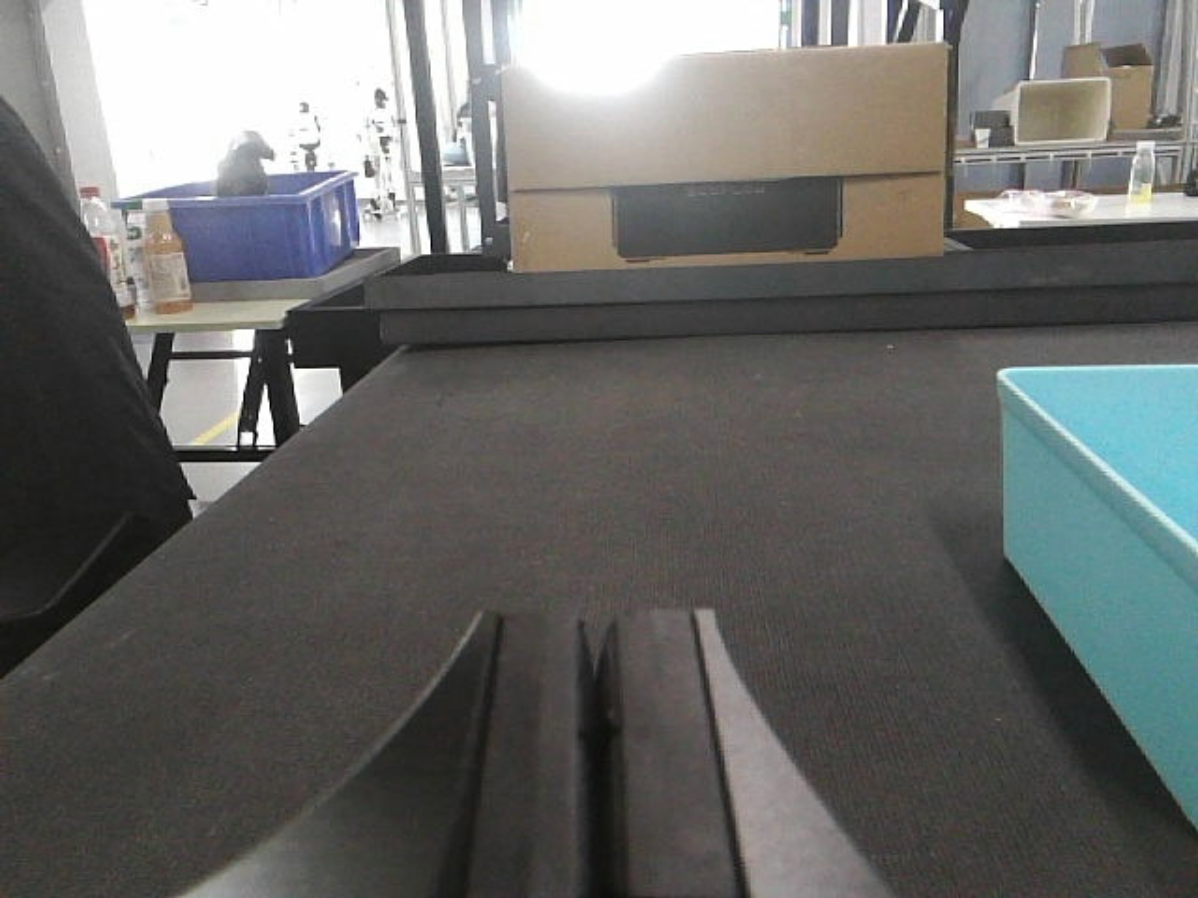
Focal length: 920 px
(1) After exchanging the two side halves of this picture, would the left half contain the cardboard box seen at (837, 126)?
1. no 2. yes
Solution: 2
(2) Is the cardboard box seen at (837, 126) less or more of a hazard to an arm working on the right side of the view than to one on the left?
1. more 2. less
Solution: 1
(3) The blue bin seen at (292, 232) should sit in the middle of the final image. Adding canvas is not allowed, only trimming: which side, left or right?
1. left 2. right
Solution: 2
